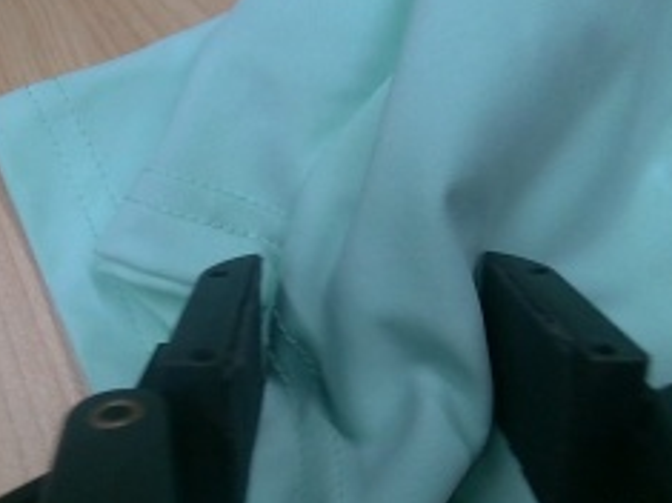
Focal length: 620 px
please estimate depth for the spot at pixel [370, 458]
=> 8.7 cm
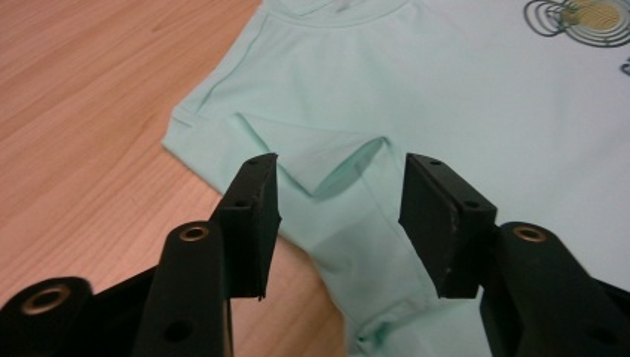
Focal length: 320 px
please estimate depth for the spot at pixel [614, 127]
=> 16.1 cm
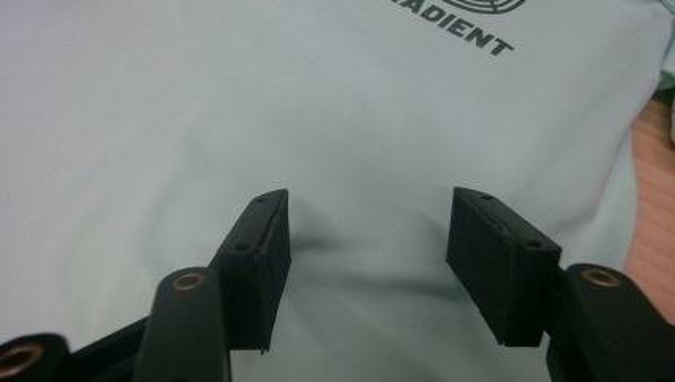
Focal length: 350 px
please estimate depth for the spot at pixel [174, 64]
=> 16.6 cm
